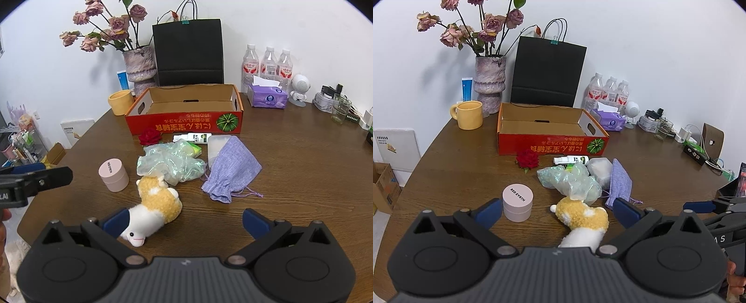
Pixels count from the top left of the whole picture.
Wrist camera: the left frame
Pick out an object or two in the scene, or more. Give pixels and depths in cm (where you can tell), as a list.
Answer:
- purple drawstring pouch [230,168]: 31.7 cm
- crumpled clear-green bag [171,163]
- yellow-and-white plush toy [155,209]: 26.0 cm
- open red cardboard box [184,124]: 46.4 cm
- glass [340,111]
- purple tissue pack [267,99]: 53.9 cm

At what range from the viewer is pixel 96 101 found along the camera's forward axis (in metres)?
0.911

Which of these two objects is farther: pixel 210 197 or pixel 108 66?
pixel 108 66

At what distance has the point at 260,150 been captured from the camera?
0.408 meters

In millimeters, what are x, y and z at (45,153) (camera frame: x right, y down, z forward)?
(-1582, -164, 1452)

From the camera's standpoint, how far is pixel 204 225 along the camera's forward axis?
28.8 cm

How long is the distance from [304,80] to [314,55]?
0.148 metres

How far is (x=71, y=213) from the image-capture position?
32.6 cm

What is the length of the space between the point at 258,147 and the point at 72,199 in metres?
0.484

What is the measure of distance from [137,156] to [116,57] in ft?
2.058

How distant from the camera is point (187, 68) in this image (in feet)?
1.880

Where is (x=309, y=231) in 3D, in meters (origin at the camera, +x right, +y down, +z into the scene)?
(0.062, 0.032, 0.067)

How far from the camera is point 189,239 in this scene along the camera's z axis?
10.71 inches

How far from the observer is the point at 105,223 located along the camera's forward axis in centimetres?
9.1

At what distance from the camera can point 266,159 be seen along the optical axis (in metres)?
0.384

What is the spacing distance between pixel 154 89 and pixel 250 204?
21.56 inches

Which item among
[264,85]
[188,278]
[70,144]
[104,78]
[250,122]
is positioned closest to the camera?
[188,278]

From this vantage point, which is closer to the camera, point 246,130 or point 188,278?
point 188,278
